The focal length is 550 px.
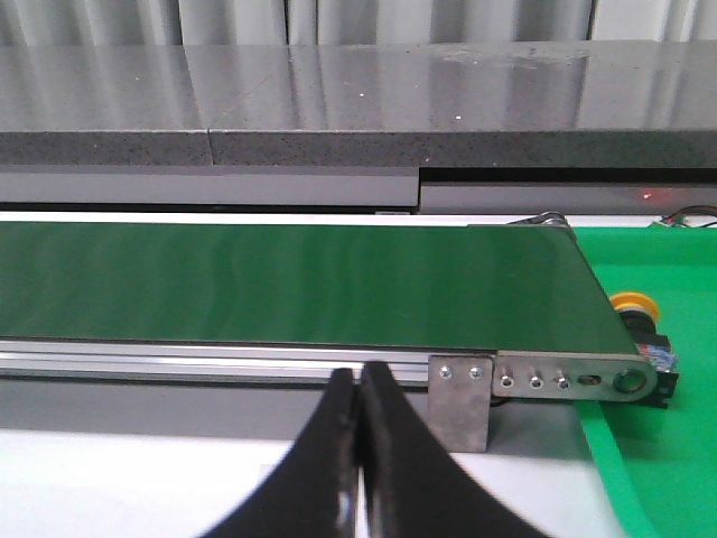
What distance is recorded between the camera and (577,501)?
0.291 meters

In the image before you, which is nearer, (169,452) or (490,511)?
(490,511)

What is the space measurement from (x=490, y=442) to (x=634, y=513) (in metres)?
0.091

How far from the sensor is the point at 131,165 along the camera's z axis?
600 mm

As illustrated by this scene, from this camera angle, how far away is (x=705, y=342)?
0.401 meters

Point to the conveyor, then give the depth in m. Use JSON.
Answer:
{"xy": [290, 280], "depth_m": 0.359}

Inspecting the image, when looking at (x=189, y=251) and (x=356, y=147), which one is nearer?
(x=189, y=251)

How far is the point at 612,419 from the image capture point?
0.336 metres

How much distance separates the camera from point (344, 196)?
24.17 inches

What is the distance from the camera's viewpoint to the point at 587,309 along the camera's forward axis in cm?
32.2

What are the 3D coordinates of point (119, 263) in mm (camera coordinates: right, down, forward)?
(-163, 5, 384)

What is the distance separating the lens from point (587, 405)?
1.003ft

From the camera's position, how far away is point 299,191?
614mm

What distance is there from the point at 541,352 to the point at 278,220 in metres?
0.381

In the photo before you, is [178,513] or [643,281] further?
[643,281]

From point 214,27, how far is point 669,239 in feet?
3.294

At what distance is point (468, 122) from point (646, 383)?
36.0 cm

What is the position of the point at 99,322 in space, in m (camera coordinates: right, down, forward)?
(-0.148, 0.038, 0.323)
